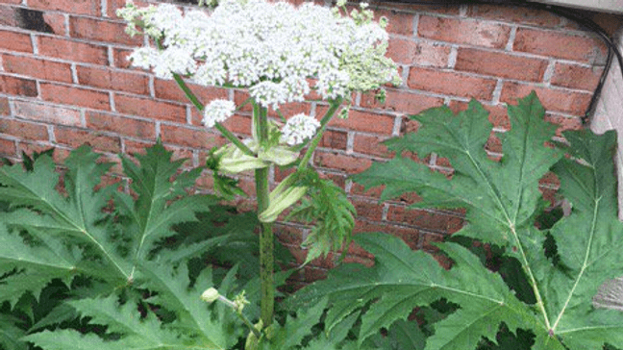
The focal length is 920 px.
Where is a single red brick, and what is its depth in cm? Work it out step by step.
Location: (515, 14)
Endpoints: (467, 9), (561, 21)
Span in the image = sqrt((561 - 467)^2 + (21 - 9)^2) = 95 px
Physical span: about 21.1 cm
Depth = focal length * physical span / span in the image = 920 * 21.1 / 95 = 204.3 cm
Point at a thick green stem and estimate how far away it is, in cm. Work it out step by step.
Location: (264, 226)
Endpoints: (257, 105), (268, 324)
Span in the image = sqrt((268 - 257)^2 + (324 - 105)^2) = 219 px
Physical span: about 40.8 cm
Depth = focal length * physical span / span in the image = 920 * 40.8 / 219 = 171.4 cm
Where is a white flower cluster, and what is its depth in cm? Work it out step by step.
Location: (299, 129)
Endpoints: (280, 140), (316, 120)
Span in the image = sqrt((316 - 280)^2 + (140 - 120)^2) = 41 px
Physical span: about 6.8 cm
Depth = focal length * physical span / span in the image = 920 * 6.8 / 41 = 152.6 cm
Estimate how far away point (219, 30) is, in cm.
146.8
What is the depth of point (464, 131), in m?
1.896
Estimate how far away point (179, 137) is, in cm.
237.7
